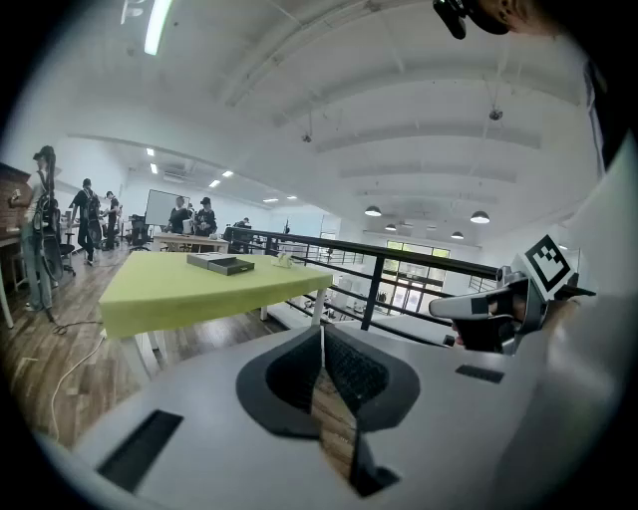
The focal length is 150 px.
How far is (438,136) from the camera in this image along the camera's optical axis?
2.18 metres

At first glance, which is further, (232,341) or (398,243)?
(398,243)

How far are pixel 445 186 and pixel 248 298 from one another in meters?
5.54

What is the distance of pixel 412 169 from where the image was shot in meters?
3.42

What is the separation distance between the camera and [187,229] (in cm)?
219.2

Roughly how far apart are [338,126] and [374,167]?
1728 millimetres

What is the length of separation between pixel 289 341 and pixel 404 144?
13.803 feet

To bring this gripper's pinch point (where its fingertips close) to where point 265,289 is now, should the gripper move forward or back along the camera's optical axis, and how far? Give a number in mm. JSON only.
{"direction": "forward", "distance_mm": 525}

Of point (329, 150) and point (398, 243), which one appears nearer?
point (329, 150)

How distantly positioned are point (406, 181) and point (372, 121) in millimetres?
2324

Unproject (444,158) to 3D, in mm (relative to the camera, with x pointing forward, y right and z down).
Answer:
(2659, 3010, -2320)

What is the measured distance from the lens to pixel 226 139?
7.145ft

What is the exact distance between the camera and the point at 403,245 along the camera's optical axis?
6.26m

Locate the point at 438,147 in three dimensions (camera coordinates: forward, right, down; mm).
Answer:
(2447, 2671, -2410)

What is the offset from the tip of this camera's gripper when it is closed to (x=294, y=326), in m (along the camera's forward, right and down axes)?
(1.335, -0.262, 0.680)

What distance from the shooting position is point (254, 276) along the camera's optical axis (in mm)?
739

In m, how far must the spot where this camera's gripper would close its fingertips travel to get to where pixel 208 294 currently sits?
0.51

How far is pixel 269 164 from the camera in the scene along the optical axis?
3037 millimetres

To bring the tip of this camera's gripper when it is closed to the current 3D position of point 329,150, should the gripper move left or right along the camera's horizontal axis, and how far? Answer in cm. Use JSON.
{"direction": "right", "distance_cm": 25.9}

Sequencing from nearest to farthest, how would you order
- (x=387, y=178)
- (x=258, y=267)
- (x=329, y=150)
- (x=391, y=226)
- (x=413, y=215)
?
(x=258, y=267)
(x=329, y=150)
(x=387, y=178)
(x=413, y=215)
(x=391, y=226)

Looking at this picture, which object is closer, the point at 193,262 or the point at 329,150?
the point at 193,262

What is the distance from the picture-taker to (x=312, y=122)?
2.59 metres

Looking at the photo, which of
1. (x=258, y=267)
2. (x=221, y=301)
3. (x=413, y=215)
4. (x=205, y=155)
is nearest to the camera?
(x=221, y=301)

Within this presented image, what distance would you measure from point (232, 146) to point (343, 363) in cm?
353.1

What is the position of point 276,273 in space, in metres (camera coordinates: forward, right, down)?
(0.871, -0.254, 0.112)

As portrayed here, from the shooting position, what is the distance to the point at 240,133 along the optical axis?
91.48 inches

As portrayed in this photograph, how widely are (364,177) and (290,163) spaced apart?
236.9 centimetres
